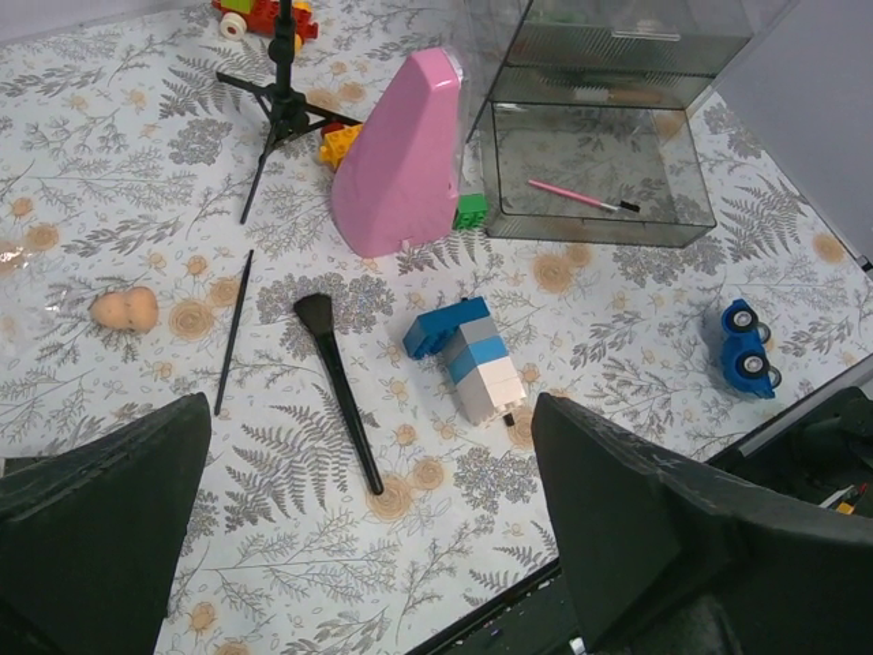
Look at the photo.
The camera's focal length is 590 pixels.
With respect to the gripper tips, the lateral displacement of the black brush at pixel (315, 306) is 0.054 meters to the left.
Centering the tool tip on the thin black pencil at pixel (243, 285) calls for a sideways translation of 0.124 meters to the left.
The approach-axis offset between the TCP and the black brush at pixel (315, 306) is 0.287 meters.
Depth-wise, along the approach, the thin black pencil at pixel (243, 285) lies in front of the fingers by 0.308 meters.
